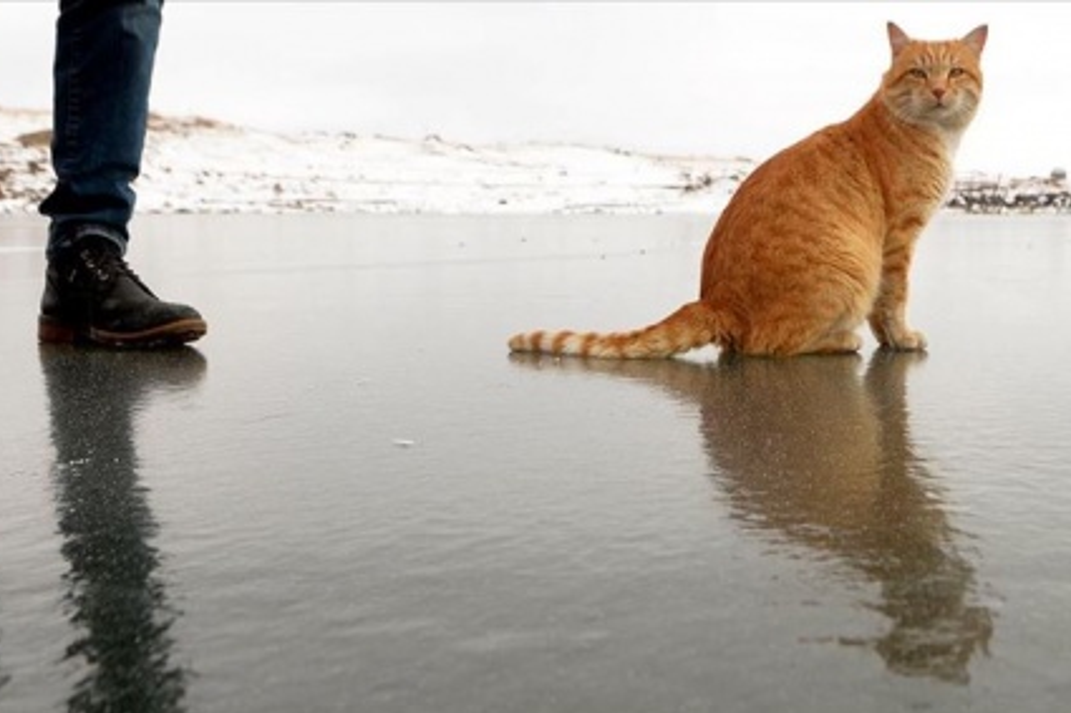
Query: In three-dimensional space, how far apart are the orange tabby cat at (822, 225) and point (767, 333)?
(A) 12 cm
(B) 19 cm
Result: B
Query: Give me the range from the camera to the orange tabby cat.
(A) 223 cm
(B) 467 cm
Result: A
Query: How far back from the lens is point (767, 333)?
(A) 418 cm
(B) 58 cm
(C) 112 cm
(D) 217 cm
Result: D
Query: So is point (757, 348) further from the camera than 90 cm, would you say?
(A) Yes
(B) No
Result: A
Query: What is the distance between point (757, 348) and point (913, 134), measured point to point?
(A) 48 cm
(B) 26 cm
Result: A
